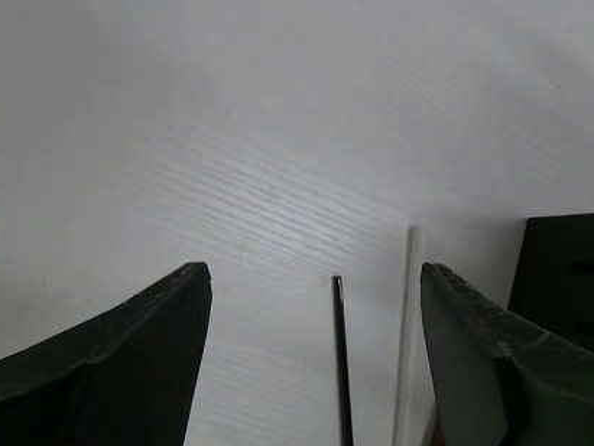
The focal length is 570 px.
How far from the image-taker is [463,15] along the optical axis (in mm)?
324

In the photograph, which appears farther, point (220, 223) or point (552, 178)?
point (552, 178)

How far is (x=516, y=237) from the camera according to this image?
331 millimetres

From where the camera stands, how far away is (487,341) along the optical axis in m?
0.09

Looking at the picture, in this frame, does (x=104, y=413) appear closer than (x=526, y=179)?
Yes

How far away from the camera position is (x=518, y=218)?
1.091ft

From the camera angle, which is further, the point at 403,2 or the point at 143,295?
the point at 403,2

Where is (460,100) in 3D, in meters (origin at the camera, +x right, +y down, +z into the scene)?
(0.094, -0.071, 0.319)

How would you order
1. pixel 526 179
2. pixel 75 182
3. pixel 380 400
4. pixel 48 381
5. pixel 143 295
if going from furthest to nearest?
pixel 526 179
pixel 380 400
pixel 75 182
pixel 143 295
pixel 48 381

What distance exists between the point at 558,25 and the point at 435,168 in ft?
0.47

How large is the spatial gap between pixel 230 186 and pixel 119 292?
66mm

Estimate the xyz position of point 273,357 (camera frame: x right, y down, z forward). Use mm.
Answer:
(-10, 63, 266)

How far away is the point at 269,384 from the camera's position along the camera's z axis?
0.26 metres

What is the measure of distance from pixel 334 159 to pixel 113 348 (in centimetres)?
20.6

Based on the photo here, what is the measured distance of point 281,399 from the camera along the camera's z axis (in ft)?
0.87

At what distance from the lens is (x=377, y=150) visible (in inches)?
11.61

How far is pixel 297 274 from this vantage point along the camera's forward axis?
0.895ft

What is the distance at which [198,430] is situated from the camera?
250 millimetres

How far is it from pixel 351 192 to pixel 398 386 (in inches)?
4.08

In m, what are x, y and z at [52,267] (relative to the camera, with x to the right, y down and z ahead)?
(-0.096, 0.018, 0.230)

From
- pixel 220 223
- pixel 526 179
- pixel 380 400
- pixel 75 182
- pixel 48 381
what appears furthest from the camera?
pixel 526 179

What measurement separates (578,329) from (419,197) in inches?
4.15

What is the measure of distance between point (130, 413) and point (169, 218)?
0.529 feet
